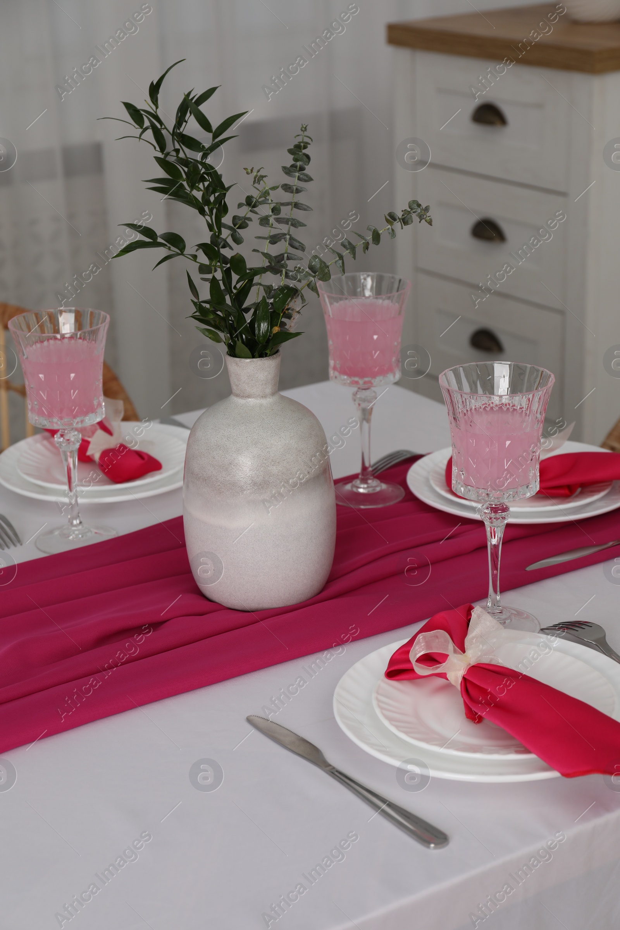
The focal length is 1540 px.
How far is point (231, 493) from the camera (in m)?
1.26
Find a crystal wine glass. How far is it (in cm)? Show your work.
Position in the image: (496, 451)
Edges: (493, 362), (504, 624)
Size in pixels = sqrt((504 - 493)^2 + (624 - 362)^2) = 262 px
Real size: about 21.3 cm
Depth = focal length * real size / size in pixels = 1540 * 21.3 / 262 = 125.2 cm
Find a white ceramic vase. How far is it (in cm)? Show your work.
Position in the image: (257, 495)
Edges: (254, 359), (263, 608)
Size in pixels = sqrt((263 - 254)^2 + (608 - 359)^2) = 249 px
Real size: about 20.7 cm
Depth = focal length * real size / size in pixels = 1540 * 20.7 / 249 = 128.0 cm
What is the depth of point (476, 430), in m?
1.24
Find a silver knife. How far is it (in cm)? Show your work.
Position in the image: (353, 785)
Edges: (251, 714), (446, 844)
Size in pixels = sqrt((446 - 251)^2 + (844 - 714)^2) = 234 px
Real size: about 16.4 cm
Depth = focal length * real size / size in pixels = 1540 * 16.4 / 234 = 107.9 cm
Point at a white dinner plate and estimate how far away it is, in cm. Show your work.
Position in the image: (525, 502)
Edges: (429, 480), (609, 489)
Size in pixels = sqrt((609 - 429)^2 + (489 - 480)^2) = 180 px
Real size: about 17.1 cm
Depth = focal length * real size / size in pixels = 1540 * 17.1 / 180 = 146.3 cm
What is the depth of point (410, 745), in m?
1.11
